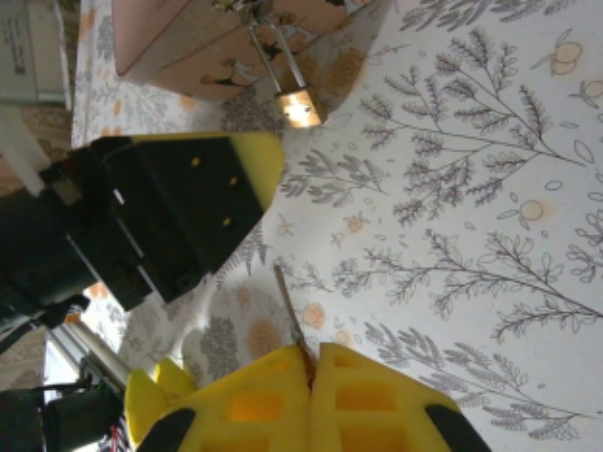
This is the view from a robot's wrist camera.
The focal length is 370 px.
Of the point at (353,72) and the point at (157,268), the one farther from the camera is the point at (353,72).
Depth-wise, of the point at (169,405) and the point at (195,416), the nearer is the point at (195,416).
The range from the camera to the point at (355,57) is 0.231 m.
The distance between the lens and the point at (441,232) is 0.194 m.
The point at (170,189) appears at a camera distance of 0.137 m.
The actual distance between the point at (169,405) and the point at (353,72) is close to 0.306 m.
